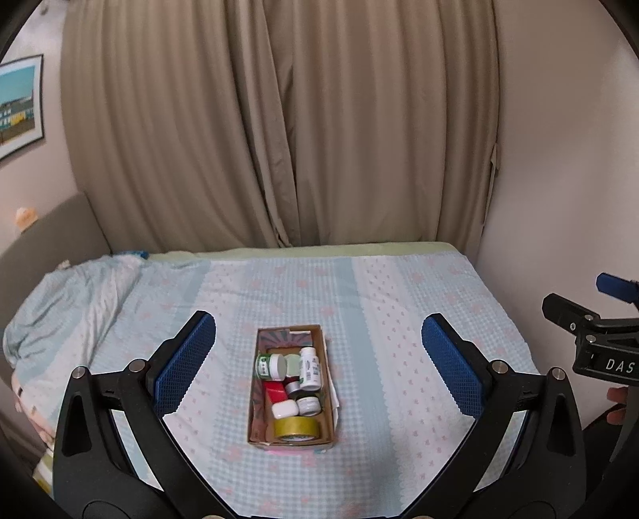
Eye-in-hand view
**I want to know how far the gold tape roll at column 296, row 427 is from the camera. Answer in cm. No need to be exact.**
Close to 41 cm.

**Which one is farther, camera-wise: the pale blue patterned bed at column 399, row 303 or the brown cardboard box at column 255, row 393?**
The more distant is the pale blue patterned bed.

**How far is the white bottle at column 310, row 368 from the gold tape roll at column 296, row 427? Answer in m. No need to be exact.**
My estimate is 0.16 m.

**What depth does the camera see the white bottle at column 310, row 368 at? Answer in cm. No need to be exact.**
Estimated at 54 cm.

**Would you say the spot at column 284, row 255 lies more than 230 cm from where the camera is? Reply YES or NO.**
NO.

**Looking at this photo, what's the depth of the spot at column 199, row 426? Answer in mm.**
467 mm, roughly.

